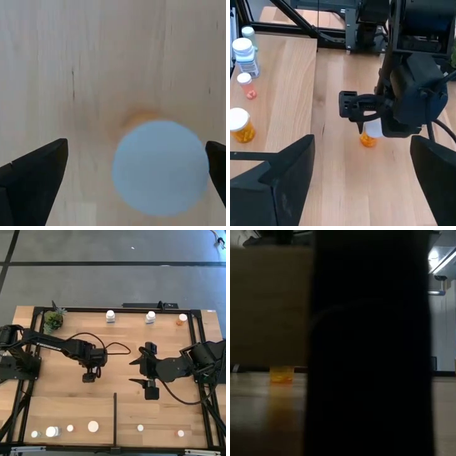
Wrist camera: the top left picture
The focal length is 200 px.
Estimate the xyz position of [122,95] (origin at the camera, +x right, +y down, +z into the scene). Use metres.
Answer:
(0.007, -0.013, 0.153)

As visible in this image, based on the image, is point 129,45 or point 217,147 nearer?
point 217,147

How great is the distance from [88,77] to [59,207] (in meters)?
0.11

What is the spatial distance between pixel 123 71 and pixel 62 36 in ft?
0.17

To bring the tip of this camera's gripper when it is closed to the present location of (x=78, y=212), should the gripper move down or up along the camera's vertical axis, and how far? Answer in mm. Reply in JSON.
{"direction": "down", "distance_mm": 63}

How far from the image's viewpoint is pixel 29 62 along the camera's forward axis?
154 millimetres

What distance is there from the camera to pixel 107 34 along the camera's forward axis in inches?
5.82

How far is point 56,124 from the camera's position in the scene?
6.28 inches

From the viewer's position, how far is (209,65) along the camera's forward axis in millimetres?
147

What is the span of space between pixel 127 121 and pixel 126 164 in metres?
0.07

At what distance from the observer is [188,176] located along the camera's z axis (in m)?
0.09

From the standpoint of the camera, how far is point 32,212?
2.87 inches

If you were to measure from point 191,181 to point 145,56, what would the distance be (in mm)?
94

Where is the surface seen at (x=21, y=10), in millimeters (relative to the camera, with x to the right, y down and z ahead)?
(-67, -74, 149)

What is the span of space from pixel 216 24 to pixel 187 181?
0.380ft

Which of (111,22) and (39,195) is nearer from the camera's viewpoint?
(39,195)

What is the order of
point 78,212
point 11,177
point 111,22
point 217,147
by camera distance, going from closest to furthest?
point 11,177 < point 217,147 < point 111,22 < point 78,212

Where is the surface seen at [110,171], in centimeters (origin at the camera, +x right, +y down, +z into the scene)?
(-0.2, 4.7, 16.2)

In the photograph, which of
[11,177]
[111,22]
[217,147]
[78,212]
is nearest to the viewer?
[11,177]

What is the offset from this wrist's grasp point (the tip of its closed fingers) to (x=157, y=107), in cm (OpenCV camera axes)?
(2.0, -2.5, 4.4)

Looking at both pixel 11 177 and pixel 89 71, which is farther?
pixel 89 71

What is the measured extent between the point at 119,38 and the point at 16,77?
0.08 metres

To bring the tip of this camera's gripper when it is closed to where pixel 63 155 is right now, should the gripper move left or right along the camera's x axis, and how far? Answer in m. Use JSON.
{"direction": "left", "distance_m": 0.038}

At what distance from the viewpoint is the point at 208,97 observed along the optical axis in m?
0.15

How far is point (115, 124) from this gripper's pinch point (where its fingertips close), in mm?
50

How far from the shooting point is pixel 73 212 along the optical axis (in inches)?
6.66

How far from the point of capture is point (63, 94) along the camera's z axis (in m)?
0.16
